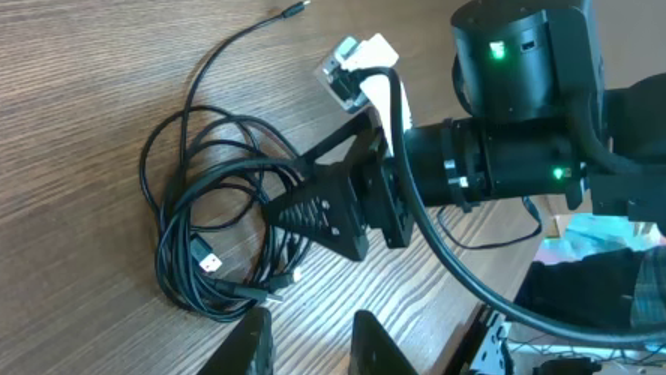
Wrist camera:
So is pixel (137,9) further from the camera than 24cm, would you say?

Yes

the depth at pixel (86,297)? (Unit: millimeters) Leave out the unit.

272

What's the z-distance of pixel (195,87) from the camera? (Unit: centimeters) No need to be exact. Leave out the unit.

34

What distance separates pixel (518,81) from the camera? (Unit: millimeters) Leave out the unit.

251

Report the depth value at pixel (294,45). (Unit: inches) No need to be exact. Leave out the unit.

17

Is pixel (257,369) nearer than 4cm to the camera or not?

No

